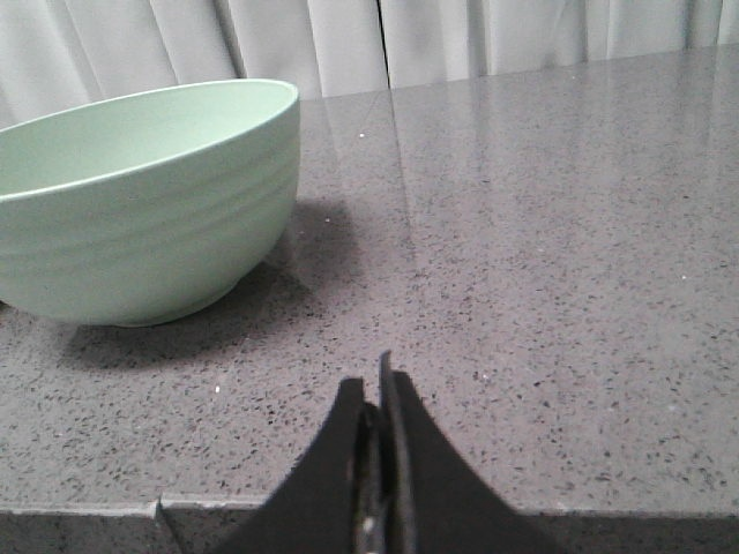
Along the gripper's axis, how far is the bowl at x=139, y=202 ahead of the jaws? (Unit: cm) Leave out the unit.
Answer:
12.0
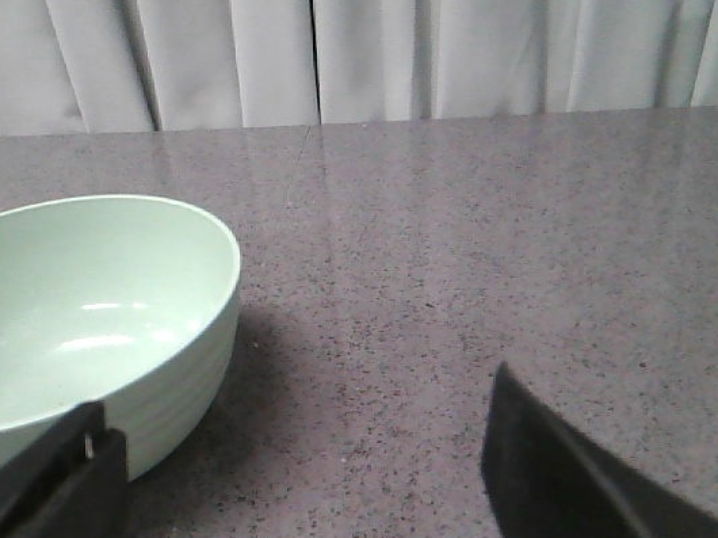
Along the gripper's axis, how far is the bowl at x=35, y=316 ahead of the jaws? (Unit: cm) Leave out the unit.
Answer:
27.3
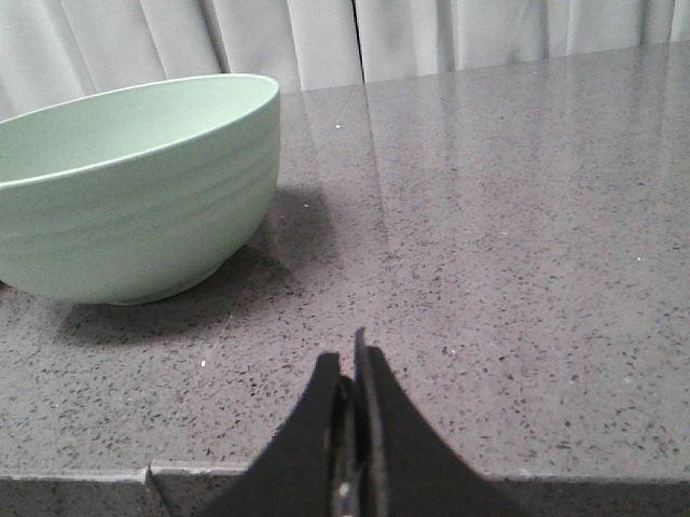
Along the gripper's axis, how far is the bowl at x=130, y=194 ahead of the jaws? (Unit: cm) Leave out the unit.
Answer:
12.1
